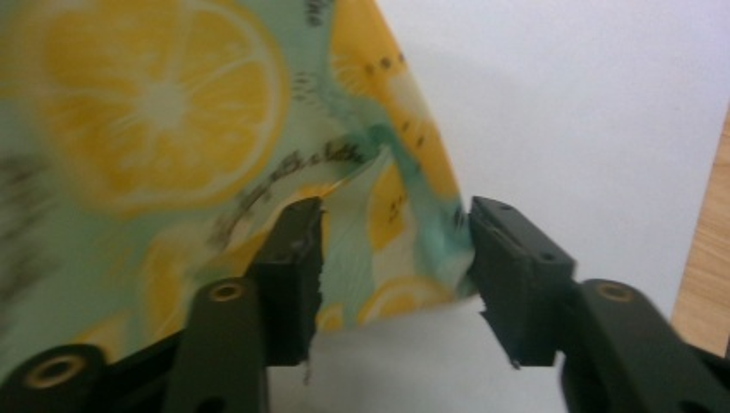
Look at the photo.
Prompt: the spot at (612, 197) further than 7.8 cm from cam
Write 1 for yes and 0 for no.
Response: 1

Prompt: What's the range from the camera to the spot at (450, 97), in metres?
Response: Its depth is about 0.20 m.

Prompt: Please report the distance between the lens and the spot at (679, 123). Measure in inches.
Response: Looks like 8 in.

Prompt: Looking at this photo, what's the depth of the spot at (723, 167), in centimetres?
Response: 20 cm.

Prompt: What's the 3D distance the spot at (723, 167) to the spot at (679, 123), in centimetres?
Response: ~3 cm

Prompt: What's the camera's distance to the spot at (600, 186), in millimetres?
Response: About 185 mm.

